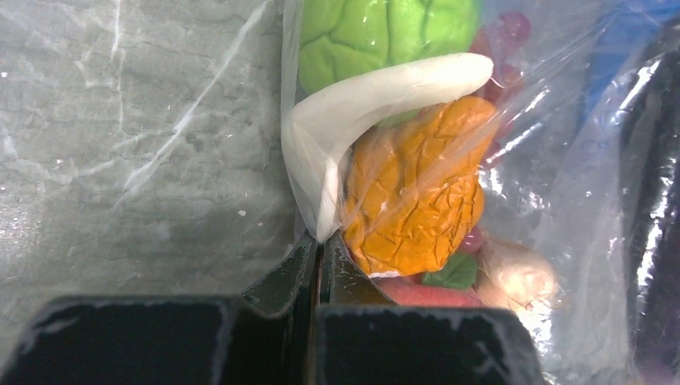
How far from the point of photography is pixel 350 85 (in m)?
0.122

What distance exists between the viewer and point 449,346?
3.1 cm

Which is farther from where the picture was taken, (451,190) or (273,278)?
(451,190)

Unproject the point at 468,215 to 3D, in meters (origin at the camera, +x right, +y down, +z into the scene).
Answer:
(0.057, 0.009, 0.151)

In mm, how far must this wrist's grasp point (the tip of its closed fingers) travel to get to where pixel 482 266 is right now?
96

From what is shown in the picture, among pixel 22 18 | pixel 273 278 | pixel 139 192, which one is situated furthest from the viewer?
pixel 139 192

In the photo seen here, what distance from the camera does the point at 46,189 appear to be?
125mm

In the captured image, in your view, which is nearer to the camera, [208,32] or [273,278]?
[273,278]

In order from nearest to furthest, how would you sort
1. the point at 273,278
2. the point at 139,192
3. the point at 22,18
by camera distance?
the point at 273,278 < the point at 22,18 < the point at 139,192

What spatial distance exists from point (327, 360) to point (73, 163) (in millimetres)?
140

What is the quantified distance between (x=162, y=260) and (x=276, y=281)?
0.291ft

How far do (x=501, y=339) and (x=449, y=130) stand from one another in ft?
0.381

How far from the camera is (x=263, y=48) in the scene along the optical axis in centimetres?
14.9

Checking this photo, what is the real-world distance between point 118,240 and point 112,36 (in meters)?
0.078

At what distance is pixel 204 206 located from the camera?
154 mm

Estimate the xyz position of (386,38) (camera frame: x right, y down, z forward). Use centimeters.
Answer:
(1.6, -5.3, 11.7)

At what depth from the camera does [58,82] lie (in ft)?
0.389

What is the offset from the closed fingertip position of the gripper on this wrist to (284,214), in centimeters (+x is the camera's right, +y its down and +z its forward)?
(-2.2, -0.7, 2.6)

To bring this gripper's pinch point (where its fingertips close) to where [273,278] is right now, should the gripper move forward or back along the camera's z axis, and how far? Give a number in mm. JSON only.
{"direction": "back", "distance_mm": 59}

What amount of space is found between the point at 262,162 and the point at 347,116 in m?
0.054

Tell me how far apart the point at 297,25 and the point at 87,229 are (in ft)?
0.376

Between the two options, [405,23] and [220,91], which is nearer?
[405,23]

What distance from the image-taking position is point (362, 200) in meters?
0.144

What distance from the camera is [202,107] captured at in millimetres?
143

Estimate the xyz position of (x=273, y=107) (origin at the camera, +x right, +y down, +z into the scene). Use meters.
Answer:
(-0.030, -0.040, 0.158)

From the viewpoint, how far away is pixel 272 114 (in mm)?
158

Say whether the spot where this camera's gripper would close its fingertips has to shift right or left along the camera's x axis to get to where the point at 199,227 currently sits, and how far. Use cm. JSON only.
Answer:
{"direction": "left", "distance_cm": 5.7}
